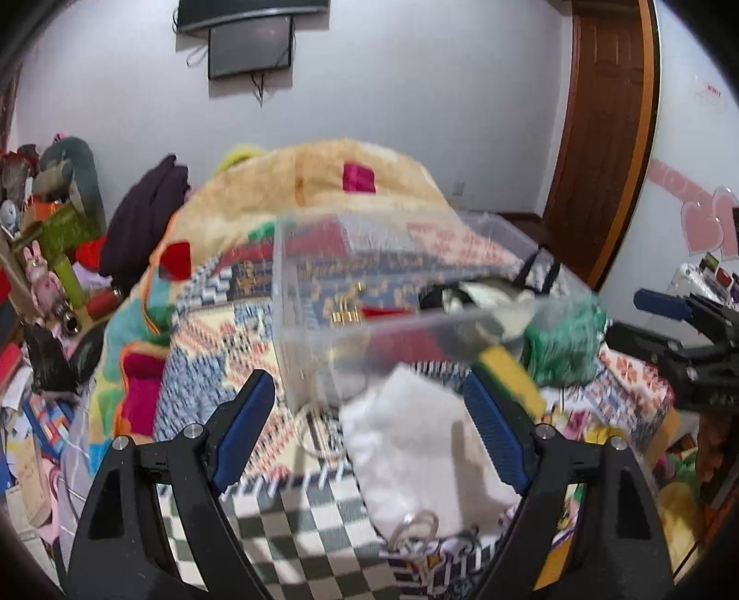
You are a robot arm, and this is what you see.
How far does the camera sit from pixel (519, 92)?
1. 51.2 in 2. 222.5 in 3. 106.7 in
1
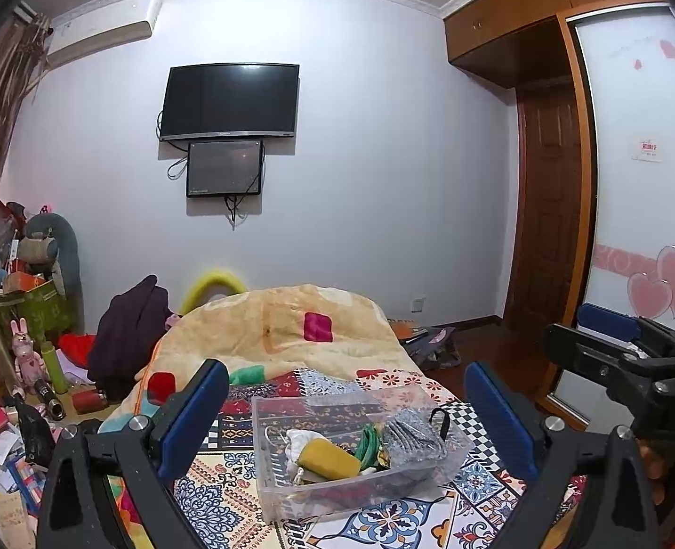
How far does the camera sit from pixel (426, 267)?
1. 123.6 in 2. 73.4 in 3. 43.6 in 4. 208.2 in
2
